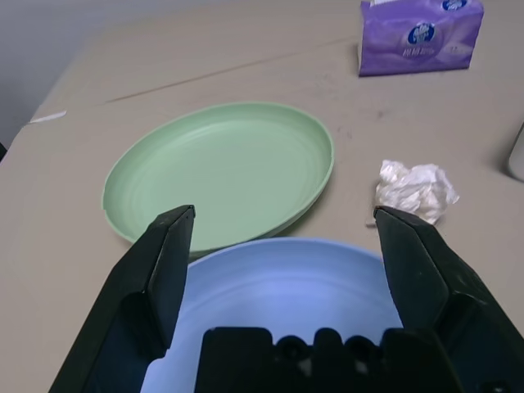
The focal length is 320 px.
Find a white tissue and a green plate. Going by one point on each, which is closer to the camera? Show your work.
White tissue: at (421, 190), depth: about 20.0 cm
Green plate: at (251, 163), depth: about 28.1 cm
Comparison: 20.0 < 28.1
Closer to the camera: white tissue
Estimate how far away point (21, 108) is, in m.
1.356
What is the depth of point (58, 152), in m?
0.374
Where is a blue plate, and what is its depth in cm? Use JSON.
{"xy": [286, 286], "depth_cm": 18.4}
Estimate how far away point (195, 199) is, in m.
0.258
